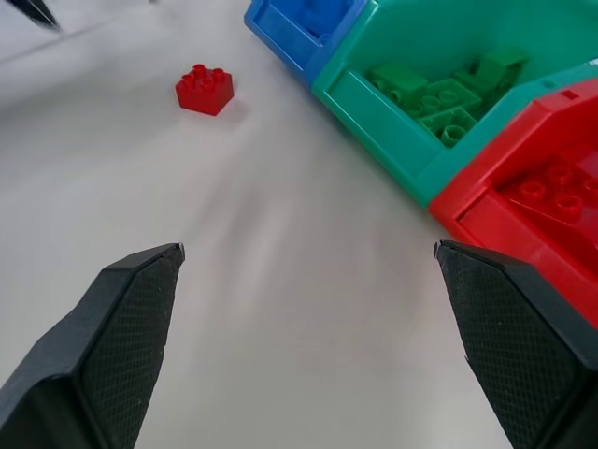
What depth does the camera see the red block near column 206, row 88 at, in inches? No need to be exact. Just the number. 10
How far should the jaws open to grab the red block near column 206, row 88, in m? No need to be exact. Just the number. 0.04
